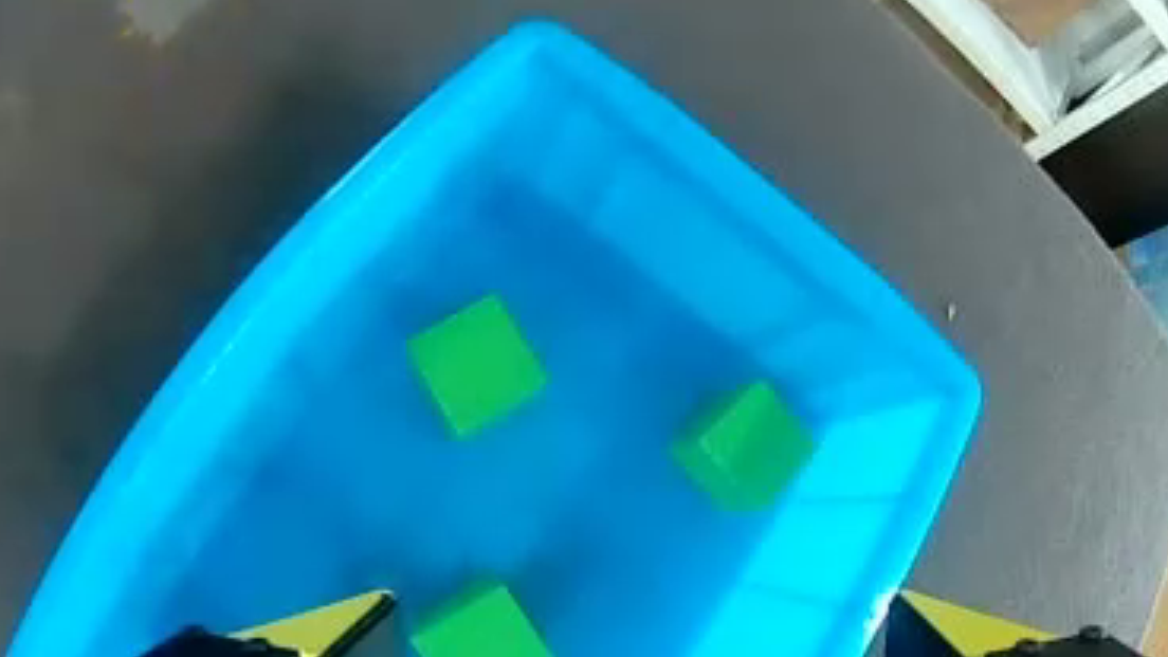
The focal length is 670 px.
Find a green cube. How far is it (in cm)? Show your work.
Location: (474, 360)
Endpoints: (450, 319), (504, 413)
Size in pixels = √((504 − 450)² + (413 − 319)²) = 108 px
Real size ≈ 2.9 cm
Depth = focal length × real size ÷ size in pixels = 670 × 2.9 ÷ 108 = 18.0 cm
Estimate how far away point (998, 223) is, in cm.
29.4
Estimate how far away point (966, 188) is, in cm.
29.2
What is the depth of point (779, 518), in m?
0.216
